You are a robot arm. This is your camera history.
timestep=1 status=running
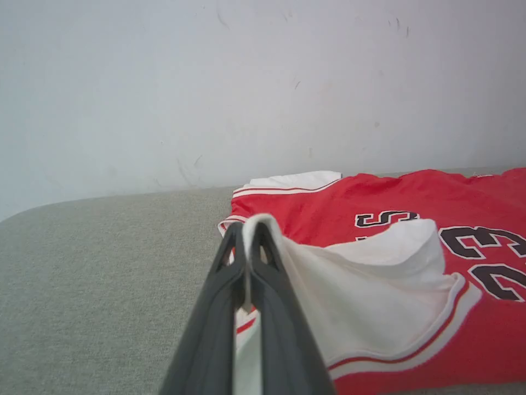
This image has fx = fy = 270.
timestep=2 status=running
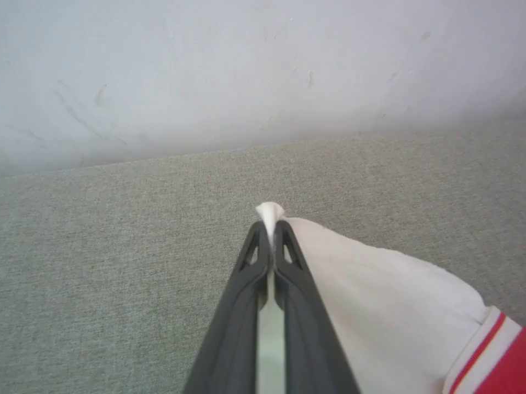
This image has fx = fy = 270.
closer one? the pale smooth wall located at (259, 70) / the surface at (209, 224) The nearer one is the surface at (209, 224).
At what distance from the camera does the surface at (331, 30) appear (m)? Approximately 0.256 m.
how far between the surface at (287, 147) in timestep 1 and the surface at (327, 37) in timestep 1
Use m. My estimate is 0.201 m.
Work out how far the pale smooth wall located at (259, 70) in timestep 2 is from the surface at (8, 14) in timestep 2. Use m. My estimate is 0.221 m.
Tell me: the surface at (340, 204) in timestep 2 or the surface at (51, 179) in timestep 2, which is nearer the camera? Closer: the surface at (340, 204) in timestep 2
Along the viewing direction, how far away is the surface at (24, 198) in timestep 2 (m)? 0.234 m.
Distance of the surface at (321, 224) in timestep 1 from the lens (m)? Looks like 0.296 m.
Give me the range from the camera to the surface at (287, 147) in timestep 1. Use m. Looks like 0.535 m.
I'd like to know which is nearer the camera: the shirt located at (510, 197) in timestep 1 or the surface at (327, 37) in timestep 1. That would be the shirt located at (510, 197) in timestep 1.
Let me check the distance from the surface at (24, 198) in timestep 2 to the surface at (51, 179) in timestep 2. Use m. Somewhere around 0.026 m.
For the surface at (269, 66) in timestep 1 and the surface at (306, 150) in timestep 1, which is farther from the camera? The surface at (306, 150) in timestep 1 lies farther out.
